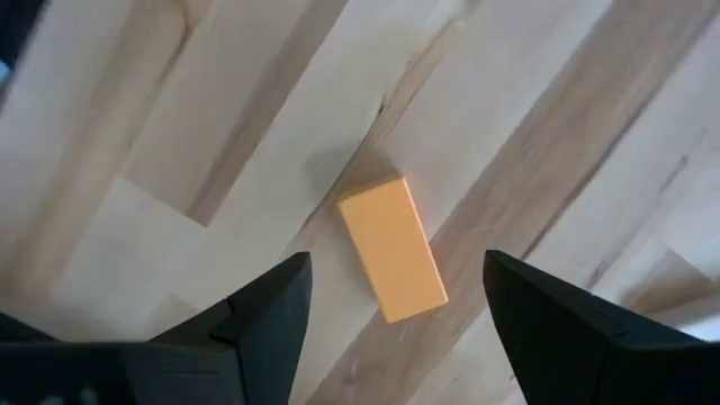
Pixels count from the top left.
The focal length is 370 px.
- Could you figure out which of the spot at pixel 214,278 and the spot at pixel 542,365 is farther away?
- The spot at pixel 214,278.
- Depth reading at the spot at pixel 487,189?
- 170 millimeters.
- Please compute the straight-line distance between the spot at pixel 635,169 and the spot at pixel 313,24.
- 161 millimeters.
